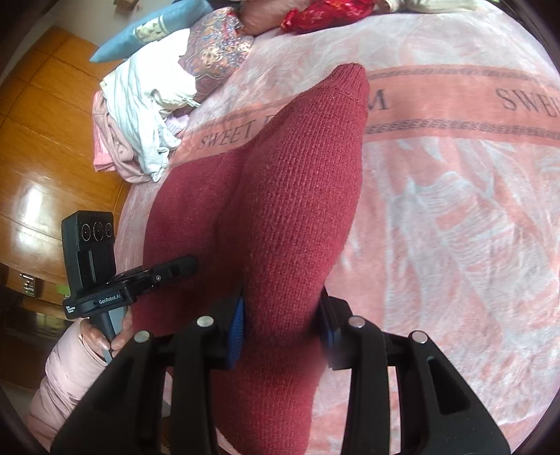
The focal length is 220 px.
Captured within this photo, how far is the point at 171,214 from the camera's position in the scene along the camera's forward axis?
0.204 meters

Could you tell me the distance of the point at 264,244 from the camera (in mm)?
101

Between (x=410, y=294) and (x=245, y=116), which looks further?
(x=245, y=116)

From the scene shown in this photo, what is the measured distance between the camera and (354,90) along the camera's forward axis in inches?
5.38

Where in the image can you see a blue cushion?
(139,31)

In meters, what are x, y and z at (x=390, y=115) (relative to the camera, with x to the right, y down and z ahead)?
(0.131, -0.138, 0.208)

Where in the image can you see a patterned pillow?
(217, 48)

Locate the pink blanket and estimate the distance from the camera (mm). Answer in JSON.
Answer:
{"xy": [455, 228], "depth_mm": 144}

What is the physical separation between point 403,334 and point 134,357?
188 millimetres

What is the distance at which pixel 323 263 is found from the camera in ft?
0.329

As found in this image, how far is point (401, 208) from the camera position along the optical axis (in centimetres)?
17.9

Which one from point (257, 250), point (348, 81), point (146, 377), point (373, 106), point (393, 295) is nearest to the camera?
point (146, 377)

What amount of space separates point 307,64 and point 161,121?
0.430 metres

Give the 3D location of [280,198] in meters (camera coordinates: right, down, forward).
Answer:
(0.000, -0.016, 0.107)

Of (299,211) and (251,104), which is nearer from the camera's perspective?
(299,211)

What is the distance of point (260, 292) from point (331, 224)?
4.7 centimetres

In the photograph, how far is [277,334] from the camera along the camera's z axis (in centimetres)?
9.1

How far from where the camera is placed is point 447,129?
0.162 m

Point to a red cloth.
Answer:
(325, 11)

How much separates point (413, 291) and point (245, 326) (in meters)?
0.144

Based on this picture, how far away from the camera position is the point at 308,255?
9.7cm
